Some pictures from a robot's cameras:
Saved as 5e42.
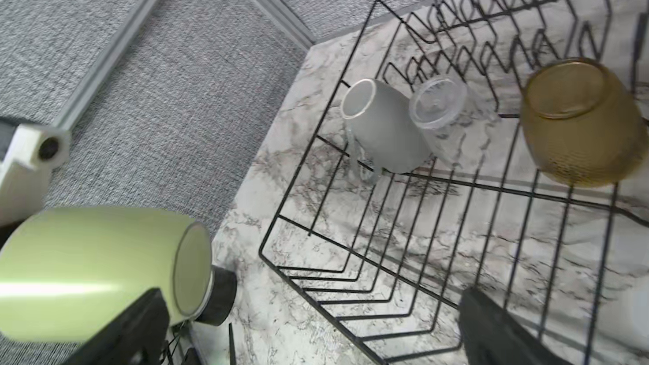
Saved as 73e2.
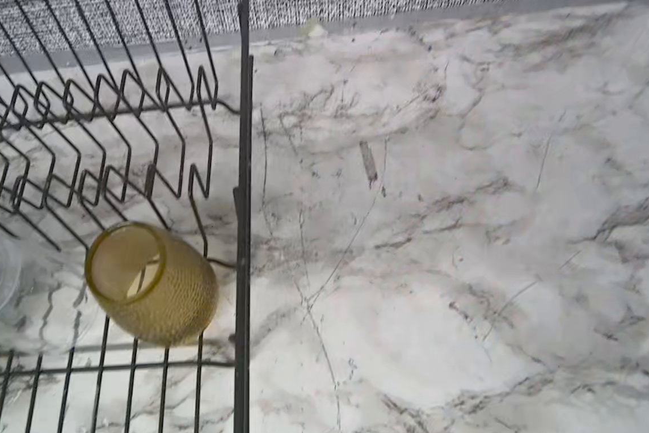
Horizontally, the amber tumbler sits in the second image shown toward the left.
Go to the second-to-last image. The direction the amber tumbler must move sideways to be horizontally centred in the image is left.
